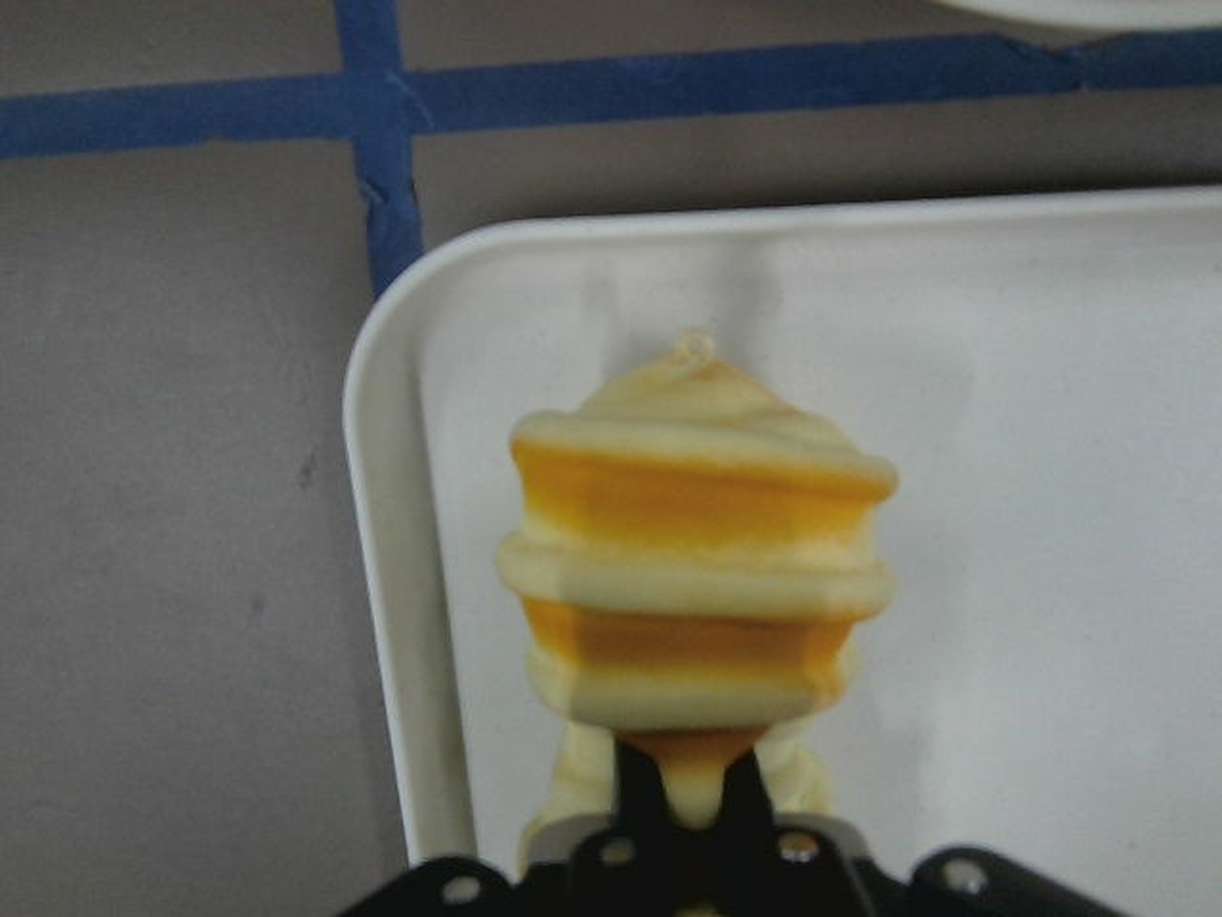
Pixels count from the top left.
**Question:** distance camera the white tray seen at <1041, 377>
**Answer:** 15.7 cm

